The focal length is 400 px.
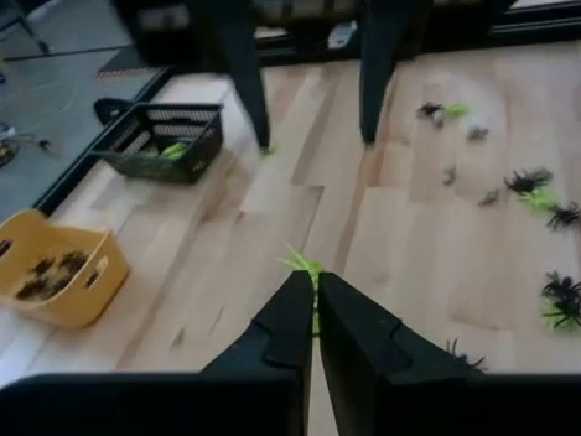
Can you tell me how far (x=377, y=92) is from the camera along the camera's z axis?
16.3 cm

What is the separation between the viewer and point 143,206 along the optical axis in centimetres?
48.9

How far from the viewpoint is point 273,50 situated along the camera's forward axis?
66.4cm

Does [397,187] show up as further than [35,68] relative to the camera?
No

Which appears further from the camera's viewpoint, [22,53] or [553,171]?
[22,53]

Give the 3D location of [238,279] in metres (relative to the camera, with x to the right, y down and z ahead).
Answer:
(-0.049, 0.058, 0.377)

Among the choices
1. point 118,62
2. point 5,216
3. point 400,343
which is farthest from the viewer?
point 118,62

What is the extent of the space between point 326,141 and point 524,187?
21.8 cm

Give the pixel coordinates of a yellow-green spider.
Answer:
(302,264)

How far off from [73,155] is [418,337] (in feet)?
8.743

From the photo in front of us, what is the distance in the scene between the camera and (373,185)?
42.2 centimetres

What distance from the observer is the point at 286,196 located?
0.440m

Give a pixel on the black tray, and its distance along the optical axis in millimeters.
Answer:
[170, 141], 572 millimeters

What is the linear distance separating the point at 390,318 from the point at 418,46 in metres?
0.169

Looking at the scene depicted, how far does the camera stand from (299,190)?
44.3 cm

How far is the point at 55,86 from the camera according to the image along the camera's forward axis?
10.564 feet

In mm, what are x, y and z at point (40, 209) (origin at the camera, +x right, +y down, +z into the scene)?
(-326, -10, 509)

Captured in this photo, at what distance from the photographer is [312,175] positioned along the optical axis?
45.5 cm

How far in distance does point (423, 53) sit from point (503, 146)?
22.5 cm

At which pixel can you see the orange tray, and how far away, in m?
(46, 271), 0.436 m
